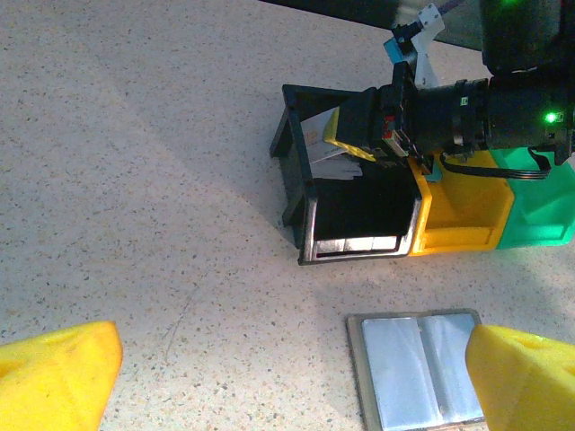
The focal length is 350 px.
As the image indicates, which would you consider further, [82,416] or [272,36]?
[272,36]

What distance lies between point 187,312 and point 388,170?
25.2 centimetres

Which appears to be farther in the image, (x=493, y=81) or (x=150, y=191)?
(x=150, y=191)

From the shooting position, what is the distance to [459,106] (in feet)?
0.877

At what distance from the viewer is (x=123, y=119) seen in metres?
0.385

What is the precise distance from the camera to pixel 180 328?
0.981 ft

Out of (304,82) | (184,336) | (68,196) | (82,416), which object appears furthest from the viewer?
(304,82)

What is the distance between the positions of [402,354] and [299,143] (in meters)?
0.225

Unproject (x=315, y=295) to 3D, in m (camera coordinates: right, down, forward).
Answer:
(0.028, 0.080, 0.346)

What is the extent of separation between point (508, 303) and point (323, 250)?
9.71 inches

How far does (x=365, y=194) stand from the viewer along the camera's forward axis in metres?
0.416

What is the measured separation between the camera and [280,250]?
0.360 metres

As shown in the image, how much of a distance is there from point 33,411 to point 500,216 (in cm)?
43.2

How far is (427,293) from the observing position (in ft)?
1.253

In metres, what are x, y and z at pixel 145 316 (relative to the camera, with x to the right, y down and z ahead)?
(-0.121, 0.086, 0.296)

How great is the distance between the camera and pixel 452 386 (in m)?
0.331

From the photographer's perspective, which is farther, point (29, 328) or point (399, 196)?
point (399, 196)

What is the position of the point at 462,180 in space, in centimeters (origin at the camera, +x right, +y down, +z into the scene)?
(21.9, -4.3, 43.6)

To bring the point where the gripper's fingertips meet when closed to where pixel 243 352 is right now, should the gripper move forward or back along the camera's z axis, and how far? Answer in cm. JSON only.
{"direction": "forward", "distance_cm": 21.0}

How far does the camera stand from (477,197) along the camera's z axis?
0.415m

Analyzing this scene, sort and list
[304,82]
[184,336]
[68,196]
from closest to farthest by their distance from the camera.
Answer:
[184,336]
[68,196]
[304,82]

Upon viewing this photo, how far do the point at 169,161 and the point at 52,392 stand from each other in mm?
330

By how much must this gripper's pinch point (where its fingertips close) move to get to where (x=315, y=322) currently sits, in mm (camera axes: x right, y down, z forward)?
(26, 68, 240)

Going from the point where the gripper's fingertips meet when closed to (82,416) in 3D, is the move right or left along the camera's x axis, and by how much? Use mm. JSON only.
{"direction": "left", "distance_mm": 48}

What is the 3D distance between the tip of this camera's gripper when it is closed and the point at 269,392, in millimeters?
232

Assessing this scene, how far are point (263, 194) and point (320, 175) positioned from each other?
72mm

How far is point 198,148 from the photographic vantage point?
393 mm
